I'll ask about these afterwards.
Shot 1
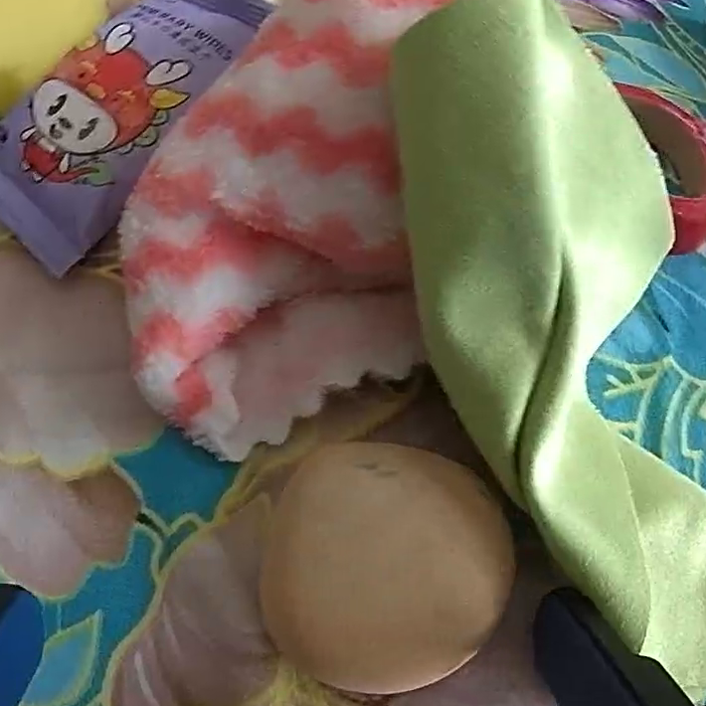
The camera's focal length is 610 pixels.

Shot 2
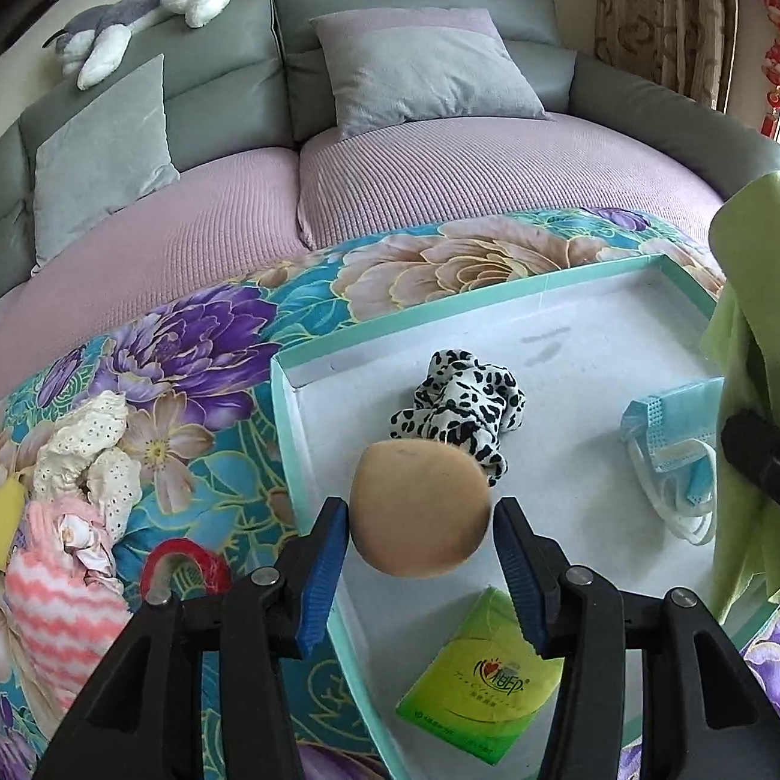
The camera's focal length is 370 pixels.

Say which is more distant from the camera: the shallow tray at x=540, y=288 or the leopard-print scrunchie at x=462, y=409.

I think the shallow tray.

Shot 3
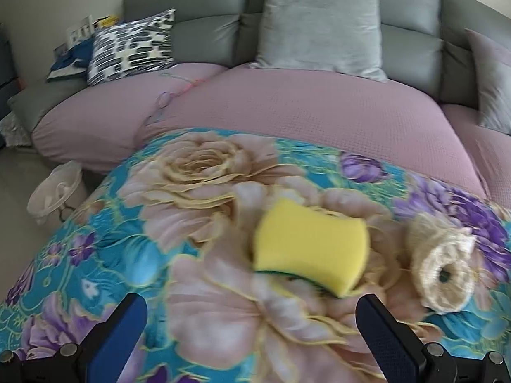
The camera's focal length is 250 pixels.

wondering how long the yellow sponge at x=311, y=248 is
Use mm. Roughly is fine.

It's 102 millimetres long.

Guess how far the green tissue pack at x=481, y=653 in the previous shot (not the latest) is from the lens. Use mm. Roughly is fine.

111 millimetres from the camera.

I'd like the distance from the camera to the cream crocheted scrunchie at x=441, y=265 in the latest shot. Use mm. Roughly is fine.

190 millimetres.

